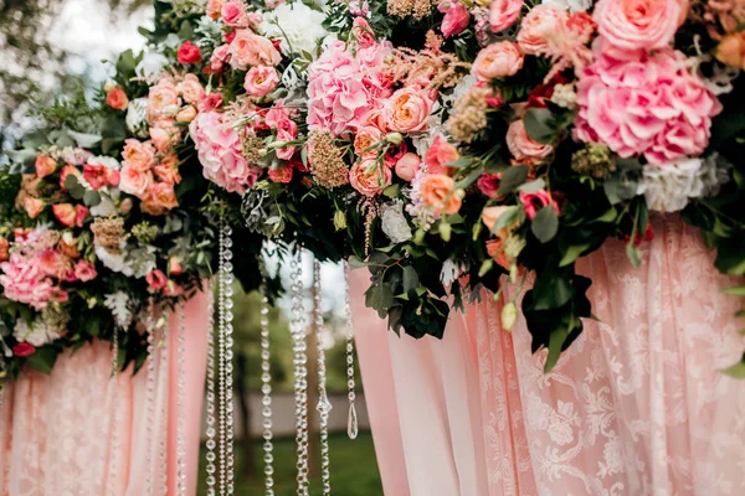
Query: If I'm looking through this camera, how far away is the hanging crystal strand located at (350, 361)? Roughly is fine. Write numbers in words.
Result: one hundred sixty-eight centimetres
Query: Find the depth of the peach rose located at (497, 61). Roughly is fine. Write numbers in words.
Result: one hundred twenty-seven centimetres
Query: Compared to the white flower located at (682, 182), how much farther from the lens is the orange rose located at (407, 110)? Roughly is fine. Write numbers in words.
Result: twenty-three centimetres
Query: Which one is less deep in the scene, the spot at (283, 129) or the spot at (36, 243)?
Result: the spot at (283, 129)
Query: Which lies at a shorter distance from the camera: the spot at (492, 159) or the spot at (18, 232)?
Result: the spot at (492, 159)
